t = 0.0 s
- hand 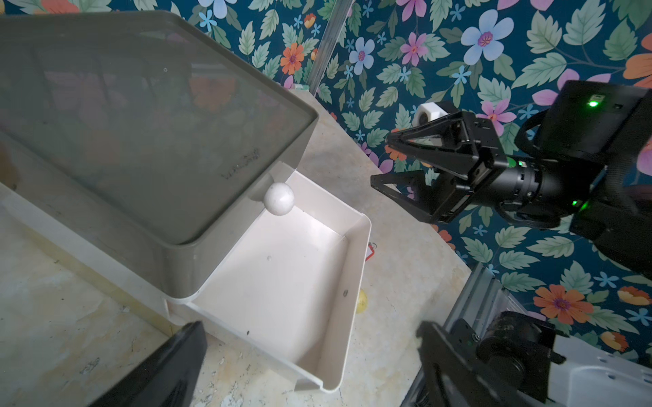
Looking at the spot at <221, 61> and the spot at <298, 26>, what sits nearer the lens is the spot at <221, 61>.
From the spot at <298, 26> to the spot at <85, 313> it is 736 millimetres.
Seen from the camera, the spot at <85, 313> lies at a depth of 244 millimetres.
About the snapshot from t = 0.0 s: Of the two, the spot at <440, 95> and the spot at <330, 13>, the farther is the spot at <330, 13>.
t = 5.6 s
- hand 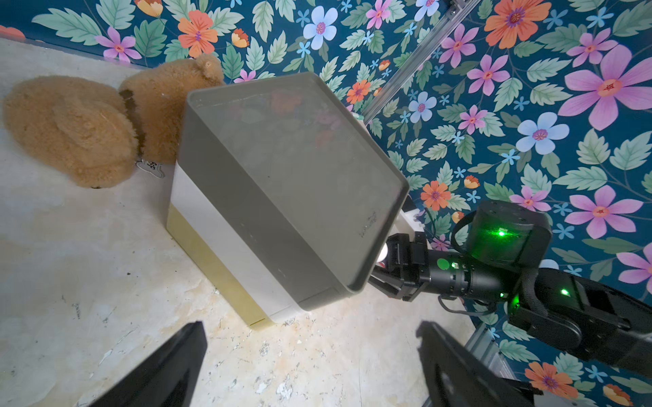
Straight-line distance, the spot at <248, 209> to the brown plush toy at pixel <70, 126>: 203 millimetres.
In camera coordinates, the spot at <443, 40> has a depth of 678 millimetres.
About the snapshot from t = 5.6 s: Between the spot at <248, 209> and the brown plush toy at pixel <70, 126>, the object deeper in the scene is the brown plush toy at pixel <70, 126>.
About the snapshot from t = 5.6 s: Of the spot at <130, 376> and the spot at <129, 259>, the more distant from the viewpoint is the spot at <129, 259>.
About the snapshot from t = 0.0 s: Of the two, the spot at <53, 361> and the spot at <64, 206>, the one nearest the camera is the spot at <64, 206>.
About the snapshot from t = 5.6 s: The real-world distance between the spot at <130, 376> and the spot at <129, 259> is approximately 284 millimetres.
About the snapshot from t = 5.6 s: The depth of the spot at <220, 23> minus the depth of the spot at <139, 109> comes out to 170 millimetres.
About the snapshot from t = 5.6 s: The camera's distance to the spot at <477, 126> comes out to 635 millimetres.
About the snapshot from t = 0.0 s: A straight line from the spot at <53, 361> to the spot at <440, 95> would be 778 millimetres long.
